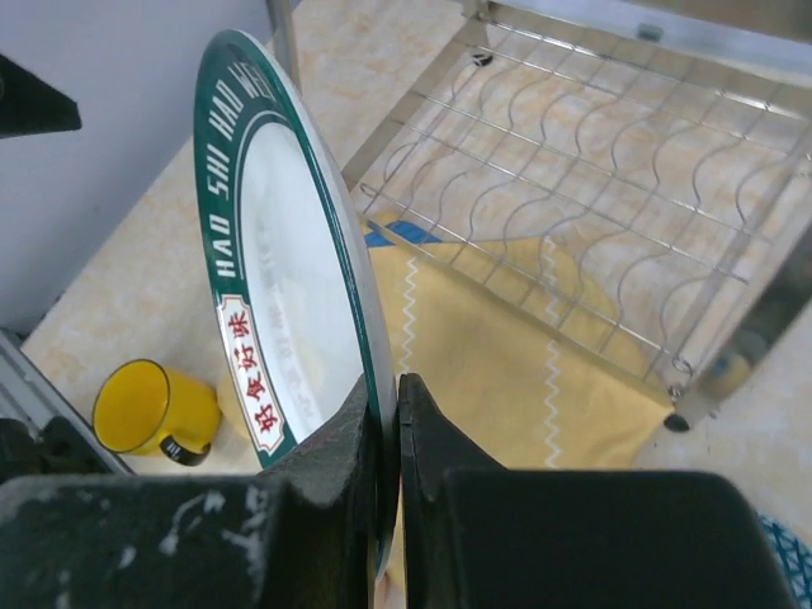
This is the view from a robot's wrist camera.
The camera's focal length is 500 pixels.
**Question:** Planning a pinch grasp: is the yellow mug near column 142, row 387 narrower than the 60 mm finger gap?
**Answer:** no

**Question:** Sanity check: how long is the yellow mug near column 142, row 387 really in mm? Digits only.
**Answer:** 116

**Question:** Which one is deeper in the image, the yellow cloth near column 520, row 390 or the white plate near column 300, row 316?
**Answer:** yellow cloth

